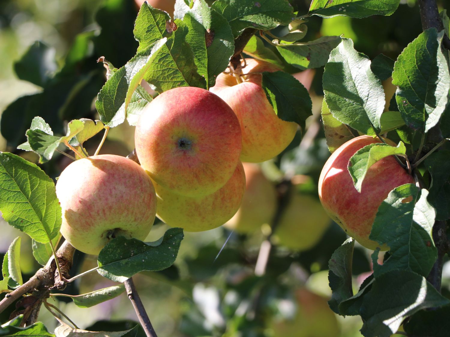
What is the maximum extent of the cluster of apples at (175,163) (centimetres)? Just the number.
17
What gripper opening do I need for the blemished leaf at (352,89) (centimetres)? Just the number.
4
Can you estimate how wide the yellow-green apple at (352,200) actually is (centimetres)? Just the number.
7
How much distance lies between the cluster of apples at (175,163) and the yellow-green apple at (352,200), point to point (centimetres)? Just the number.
13
